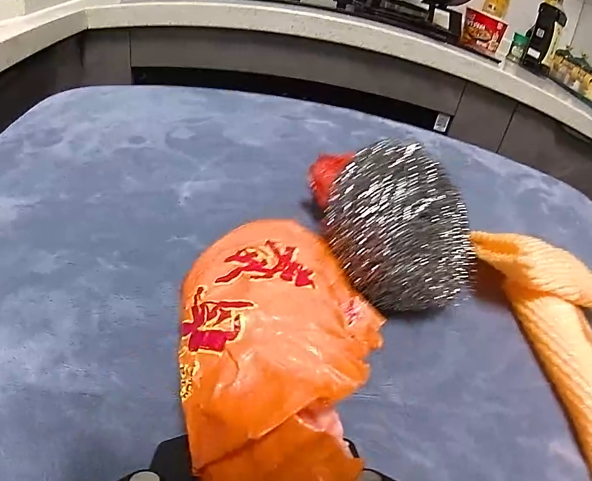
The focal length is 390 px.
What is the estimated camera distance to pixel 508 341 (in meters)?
0.188

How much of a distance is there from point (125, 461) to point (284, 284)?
3.21 inches

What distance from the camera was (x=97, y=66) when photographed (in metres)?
0.598

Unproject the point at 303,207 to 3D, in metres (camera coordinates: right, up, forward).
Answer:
(0.005, 0.020, 0.237)

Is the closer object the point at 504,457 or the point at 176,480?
the point at 176,480

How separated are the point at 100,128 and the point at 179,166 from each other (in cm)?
9.7

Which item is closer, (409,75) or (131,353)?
(131,353)

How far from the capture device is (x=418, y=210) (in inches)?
6.62

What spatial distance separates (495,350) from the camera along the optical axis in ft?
0.594

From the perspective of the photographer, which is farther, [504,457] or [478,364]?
[478,364]

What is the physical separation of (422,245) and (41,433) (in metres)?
0.172

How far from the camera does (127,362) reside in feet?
0.451

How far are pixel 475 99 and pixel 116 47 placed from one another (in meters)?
0.642

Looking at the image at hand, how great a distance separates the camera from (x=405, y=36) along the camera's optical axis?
0.574 m

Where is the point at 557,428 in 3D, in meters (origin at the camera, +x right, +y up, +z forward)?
(0.138, -0.087, 0.150)

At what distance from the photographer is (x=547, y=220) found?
319 millimetres

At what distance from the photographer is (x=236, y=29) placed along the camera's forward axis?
57.8 cm
